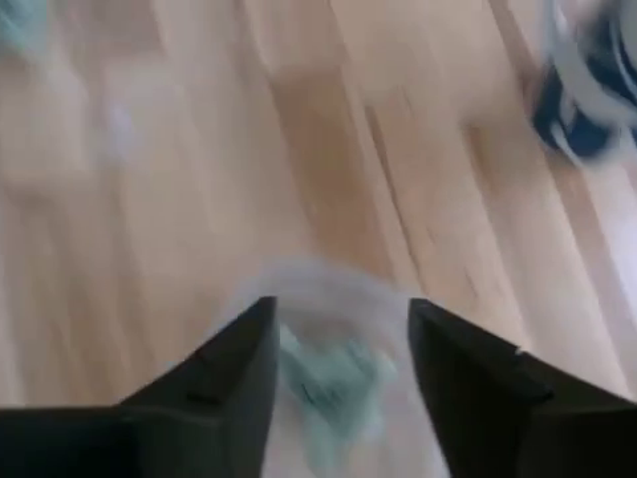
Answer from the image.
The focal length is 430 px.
Work out how far the spot at [486, 240] is from the camera's viewpoint. Round it. Say it as you would aloud. twenty-one centimetres
What is the depth value of the spot at [361, 239]? Round it. Say it as you would aloud. twenty centimetres
Give me the range from the camera to the spot at [376, 250]. Round it. Say it as you would aloud. twenty centimetres
Could you estimate how far the spot at [386, 333] is from the camera? Round it. Say it as you would aloud. twenty centimetres
Which object has the greater depth, the spot at [585, 191] or the spot at [368, 307]? the spot at [585, 191]
